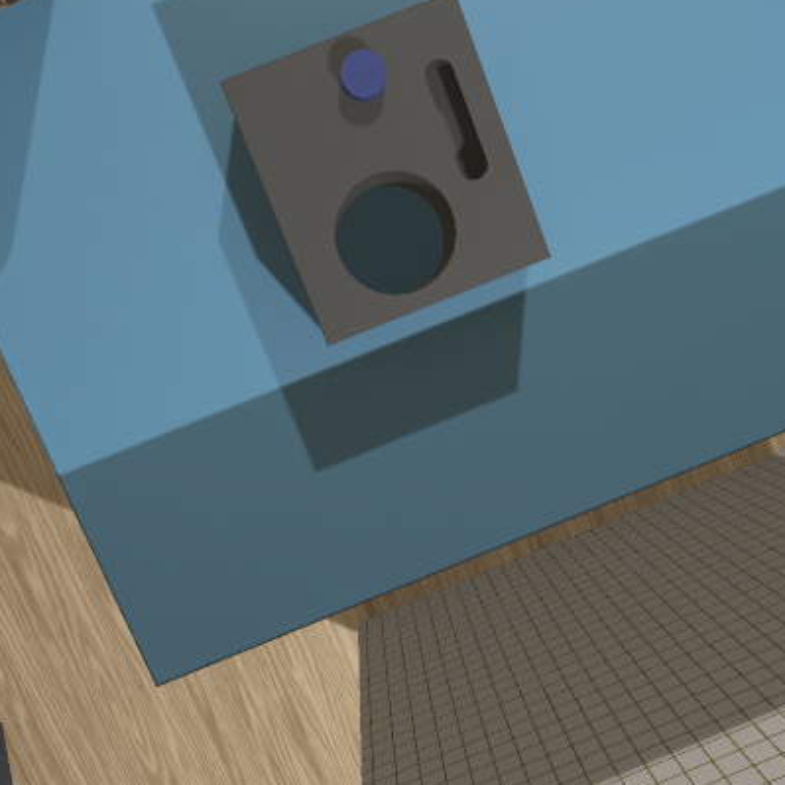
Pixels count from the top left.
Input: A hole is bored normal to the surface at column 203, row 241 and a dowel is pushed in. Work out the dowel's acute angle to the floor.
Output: 90°.
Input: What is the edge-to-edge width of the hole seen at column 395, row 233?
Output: 5 cm.
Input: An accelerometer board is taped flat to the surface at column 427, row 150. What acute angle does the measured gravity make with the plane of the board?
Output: 90°.
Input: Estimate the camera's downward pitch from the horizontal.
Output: 83°.
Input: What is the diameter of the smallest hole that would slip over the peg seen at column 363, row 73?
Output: 2 cm.
